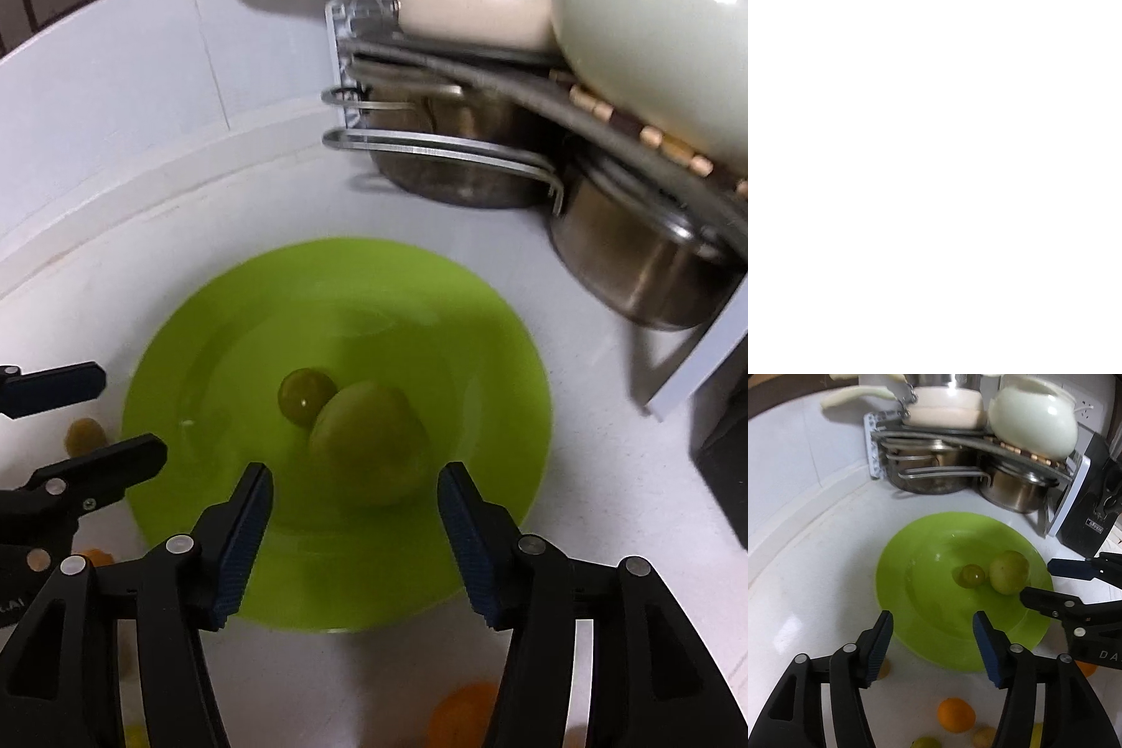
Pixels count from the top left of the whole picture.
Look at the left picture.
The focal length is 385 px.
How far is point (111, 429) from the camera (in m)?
0.20
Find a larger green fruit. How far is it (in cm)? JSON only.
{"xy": [367, 441], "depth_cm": 13.8}
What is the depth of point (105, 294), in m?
0.28
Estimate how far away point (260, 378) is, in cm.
20.6
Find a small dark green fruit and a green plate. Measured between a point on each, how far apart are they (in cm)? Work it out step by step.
Small dark green fruit: at (304, 395), depth ≈ 17.9 cm
Green plate: at (475, 338), depth ≈ 19.6 cm
Offset in the image plane ≈ 9.2 cm
Depth offset = 19.6 - 17.9 = 1.7 cm
Distance = sqrt(offset in the image plane^2 + depth offset^2) = sqrt(9.2^2 + 1.7^2) = 9.4 cm
